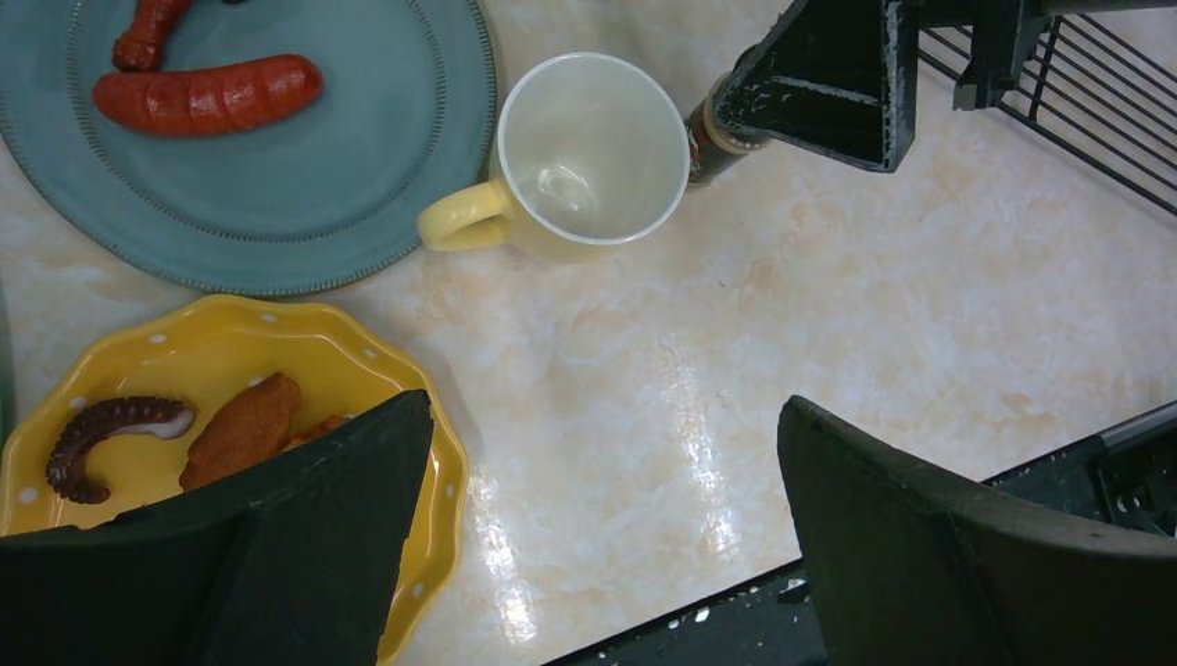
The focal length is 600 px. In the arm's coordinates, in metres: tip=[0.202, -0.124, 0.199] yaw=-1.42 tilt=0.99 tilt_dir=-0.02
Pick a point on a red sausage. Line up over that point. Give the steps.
Red sausage: pixel (231, 97)
Where the gripper would land: (511, 400)
Offset right in the picture ≈ -0.136 m
Offset up in the picture ≈ 0.138 m
Picture right, in the arm's axes = (cos(yaw), sin(yaw)) = (cos(-1.42), sin(-1.42)) = (0.150, -0.989)
Picture up, in the arm's axes = (-sin(yaw), cos(yaw)) = (0.989, 0.150)
Move = offset right * picture right + offset up * picture up = -0.136 * (0.150, -0.989) + 0.138 * (0.989, 0.150) = (0.116, 0.155) m
Goal = tip + move = (0.202, -0.124) + (0.116, 0.155) = (0.318, 0.031) m
Length of the move = sqrt(0.116^2 + 0.155^2) = 0.194 m
Lined up already (within 0.02 m)? 0.194 >= 0.02, so no
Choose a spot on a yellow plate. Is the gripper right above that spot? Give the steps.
Yellow plate: pixel (189, 357)
Where the gripper would land: (511, 400)
Offset right in the picture ≈ -0.155 m
Offset up in the picture ≈ 0.020 m
Picture right, in the arm's axes = (cos(yaw), sin(yaw)) = (cos(-1.42), sin(-1.42)) = (0.150, -0.989)
Picture up, in the arm's axes = (-sin(yaw), cos(yaw)) = (0.989, 0.150)
Move = offset right * picture right + offset up * picture up = -0.155 * (0.150, -0.989) + 0.020 * (0.989, 0.150) = (-0.003, 0.156) m
Goal = tip + move = (0.202, -0.124) + (-0.003, 0.156) = (0.199, 0.032) m
Length of the move = sqrt((-0.003)^2 + 0.156^2) = 0.156 m
Lined up (within 0.02 m)? 0.156 >= 0.02, so no
